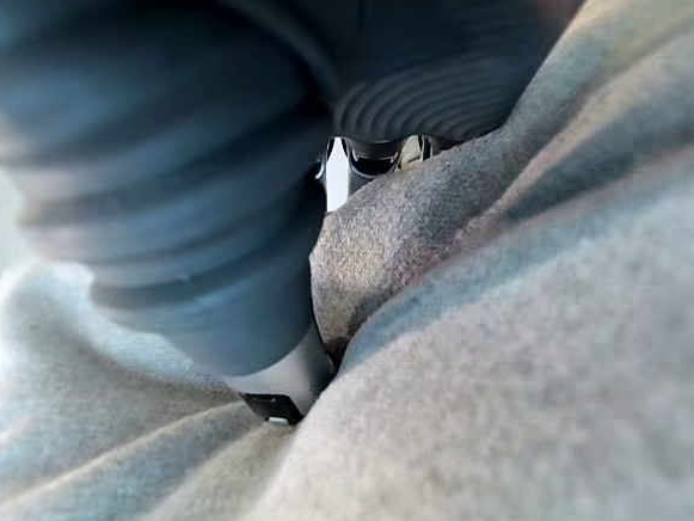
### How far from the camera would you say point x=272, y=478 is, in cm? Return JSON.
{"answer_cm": 8.0}

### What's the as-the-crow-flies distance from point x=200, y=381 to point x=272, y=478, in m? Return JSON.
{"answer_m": 0.036}

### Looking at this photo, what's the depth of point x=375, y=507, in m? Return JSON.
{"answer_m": 0.059}

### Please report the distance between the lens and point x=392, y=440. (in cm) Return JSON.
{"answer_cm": 6.6}

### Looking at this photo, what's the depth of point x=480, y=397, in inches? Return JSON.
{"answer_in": 2.5}

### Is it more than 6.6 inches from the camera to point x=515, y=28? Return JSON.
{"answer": false}

